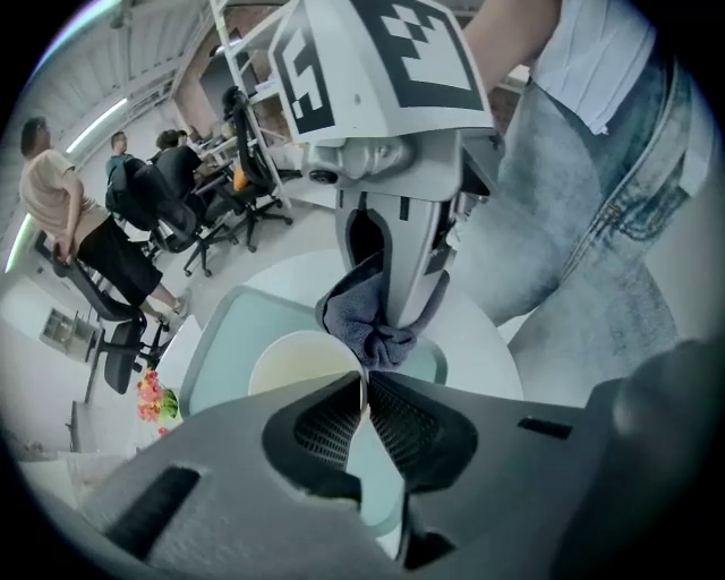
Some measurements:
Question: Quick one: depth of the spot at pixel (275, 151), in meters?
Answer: Looks like 0.993 m.

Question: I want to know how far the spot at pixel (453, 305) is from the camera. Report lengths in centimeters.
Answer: About 20.0 cm from the camera.

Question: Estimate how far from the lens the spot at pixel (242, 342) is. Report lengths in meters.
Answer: Estimated at 0.211 m.

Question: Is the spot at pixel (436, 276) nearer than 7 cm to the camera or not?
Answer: No

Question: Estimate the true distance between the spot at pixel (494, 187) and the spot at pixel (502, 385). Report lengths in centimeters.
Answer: Looks like 20.0 cm.

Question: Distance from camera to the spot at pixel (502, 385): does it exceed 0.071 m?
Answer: Yes

